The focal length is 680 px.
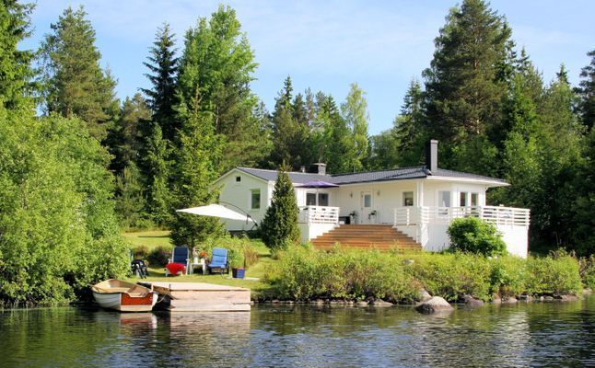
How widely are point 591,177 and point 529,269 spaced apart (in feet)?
40.4

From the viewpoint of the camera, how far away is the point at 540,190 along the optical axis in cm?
4009

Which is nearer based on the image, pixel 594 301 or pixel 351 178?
pixel 594 301

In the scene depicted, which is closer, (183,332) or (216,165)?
(183,332)

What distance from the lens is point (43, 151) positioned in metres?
23.4

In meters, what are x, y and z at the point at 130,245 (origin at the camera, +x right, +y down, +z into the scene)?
(-6.08, 2.23, 24.78)

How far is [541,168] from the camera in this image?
41469 millimetres

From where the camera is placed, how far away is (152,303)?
843 inches

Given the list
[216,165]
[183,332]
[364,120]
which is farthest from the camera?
[364,120]

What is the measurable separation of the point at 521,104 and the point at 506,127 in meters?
1.88

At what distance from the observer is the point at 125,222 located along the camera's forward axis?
135 feet

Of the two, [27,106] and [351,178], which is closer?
[27,106]

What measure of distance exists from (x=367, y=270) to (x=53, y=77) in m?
34.9

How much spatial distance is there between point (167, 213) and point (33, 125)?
6949 mm

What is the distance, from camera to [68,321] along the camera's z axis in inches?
738

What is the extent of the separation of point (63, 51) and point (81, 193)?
29885 millimetres

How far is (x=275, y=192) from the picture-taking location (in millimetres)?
33406

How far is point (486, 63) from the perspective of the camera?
53656 millimetres

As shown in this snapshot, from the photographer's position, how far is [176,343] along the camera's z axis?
15594 mm

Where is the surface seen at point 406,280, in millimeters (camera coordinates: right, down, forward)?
(3960, 3492, 24734)

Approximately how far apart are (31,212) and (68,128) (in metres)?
8.87

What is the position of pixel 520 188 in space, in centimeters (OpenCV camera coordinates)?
(1351, 25, 4125)

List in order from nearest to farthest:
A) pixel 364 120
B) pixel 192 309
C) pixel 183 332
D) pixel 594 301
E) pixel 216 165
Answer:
pixel 183 332 → pixel 192 309 → pixel 594 301 → pixel 216 165 → pixel 364 120
